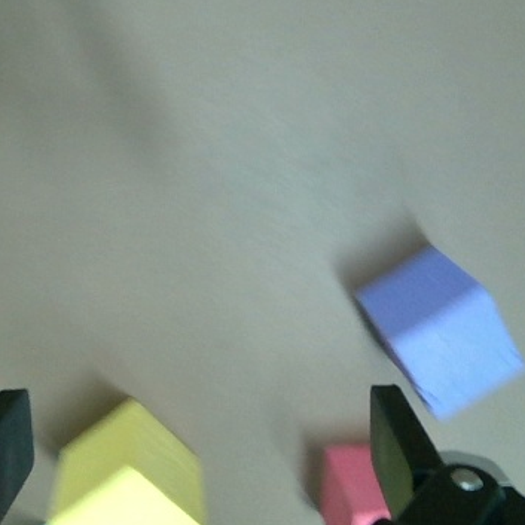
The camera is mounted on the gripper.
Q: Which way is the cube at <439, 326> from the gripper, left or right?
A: Easy: right.
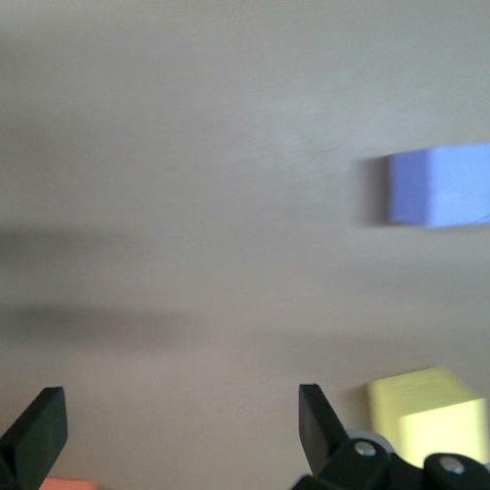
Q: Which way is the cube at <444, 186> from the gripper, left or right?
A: Easy: right.
